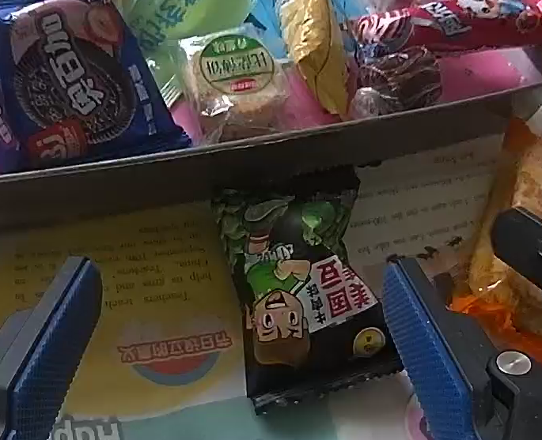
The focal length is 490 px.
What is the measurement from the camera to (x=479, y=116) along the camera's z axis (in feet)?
0.632

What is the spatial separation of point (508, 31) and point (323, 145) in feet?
0.370

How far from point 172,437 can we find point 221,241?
6.9cm

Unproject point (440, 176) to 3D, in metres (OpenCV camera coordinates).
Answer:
(0.074, -0.017, 0.205)

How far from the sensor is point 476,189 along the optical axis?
206mm

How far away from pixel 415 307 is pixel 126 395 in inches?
3.61

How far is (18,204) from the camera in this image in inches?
5.28

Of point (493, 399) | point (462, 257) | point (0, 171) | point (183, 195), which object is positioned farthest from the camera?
point (462, 257)

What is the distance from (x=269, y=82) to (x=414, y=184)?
0.256ft

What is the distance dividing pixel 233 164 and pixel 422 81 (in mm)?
87

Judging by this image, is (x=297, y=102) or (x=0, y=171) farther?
(x=297, y=102)

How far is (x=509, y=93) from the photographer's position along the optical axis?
0.601 ft

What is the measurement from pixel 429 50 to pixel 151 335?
0.152 metres

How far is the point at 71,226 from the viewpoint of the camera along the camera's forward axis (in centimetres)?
15.9

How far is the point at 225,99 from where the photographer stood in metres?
0.157

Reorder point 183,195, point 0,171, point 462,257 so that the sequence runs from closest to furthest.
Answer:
point 0,171, point 183,195, point 462,257

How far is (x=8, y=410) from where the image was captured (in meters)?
0.067

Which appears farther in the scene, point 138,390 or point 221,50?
point 221,50

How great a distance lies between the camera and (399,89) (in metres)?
0.178

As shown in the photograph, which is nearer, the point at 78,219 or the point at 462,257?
the point at 78,219

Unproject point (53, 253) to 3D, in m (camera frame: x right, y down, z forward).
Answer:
(-0.073, 0.013, 0.153)

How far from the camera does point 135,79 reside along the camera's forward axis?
0.153 meters

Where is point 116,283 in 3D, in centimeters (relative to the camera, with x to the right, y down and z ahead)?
(-5.0, 2.2, 15.4)
